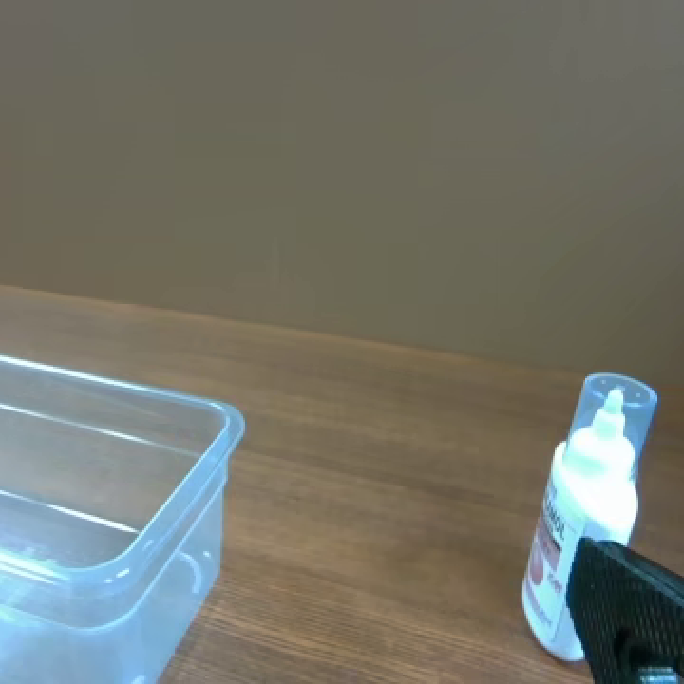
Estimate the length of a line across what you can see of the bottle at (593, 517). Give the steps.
True size ≈ 4.2 cm
Edge pixels: (541, 505), (631, 527)
Apparent size = √((631 − 541)² + (527 − 505)²) = 93 px
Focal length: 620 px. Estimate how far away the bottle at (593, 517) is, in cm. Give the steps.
Depth = focal length × true size / apparent size = 620 × 4.2 / 93 = 28.0 cm
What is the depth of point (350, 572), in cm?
34.9
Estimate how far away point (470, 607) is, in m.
0.33
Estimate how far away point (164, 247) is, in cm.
67.7
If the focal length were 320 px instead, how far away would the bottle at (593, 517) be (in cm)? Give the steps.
Depth = focal length × true size / apparent size = 320 × 4.2 / 93 = 14.5 cm
